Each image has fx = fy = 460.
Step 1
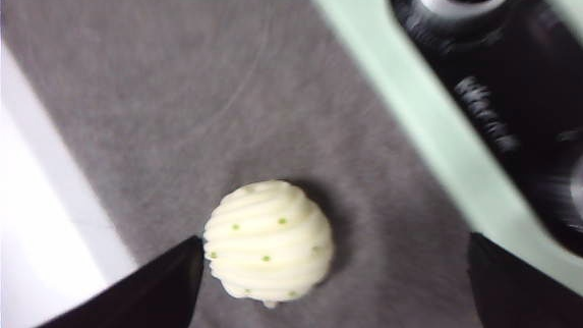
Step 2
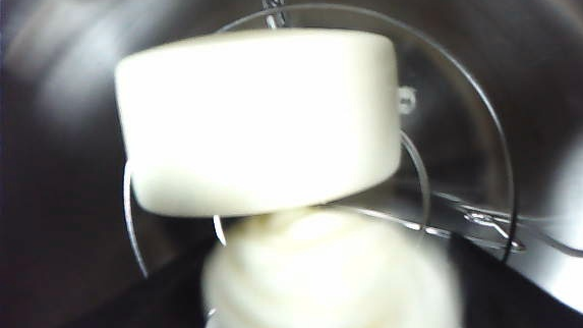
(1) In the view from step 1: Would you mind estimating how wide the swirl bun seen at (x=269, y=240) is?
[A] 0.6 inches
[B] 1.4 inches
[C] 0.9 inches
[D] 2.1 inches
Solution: D
